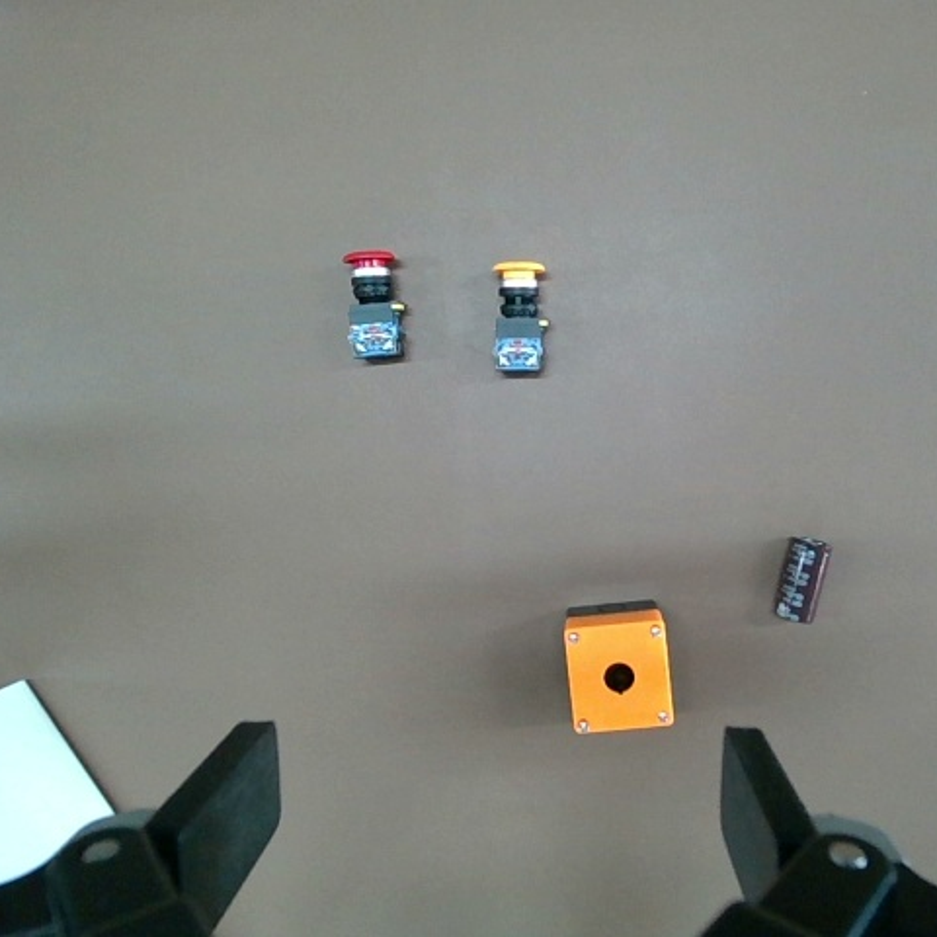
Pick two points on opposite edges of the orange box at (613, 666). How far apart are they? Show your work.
Real size ≈ 7.1 cm
Endpoints: (569, 671), (668, 662)
Size in the image = √((668 - 569)² + (671 - 662)²) = 99 px
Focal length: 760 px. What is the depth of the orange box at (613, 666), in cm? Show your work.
Distance from the camera = focal length · real size / size in the image = 760 · 7.1 / 99 = 54.5 cm
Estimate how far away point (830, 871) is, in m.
0.10
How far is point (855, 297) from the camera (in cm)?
57.0
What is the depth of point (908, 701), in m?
0.60
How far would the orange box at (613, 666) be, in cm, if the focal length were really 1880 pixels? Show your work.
Distance from the camera = focal length · real size / size in the image = 1880 · 7.1 / 99 = 134.8 cm
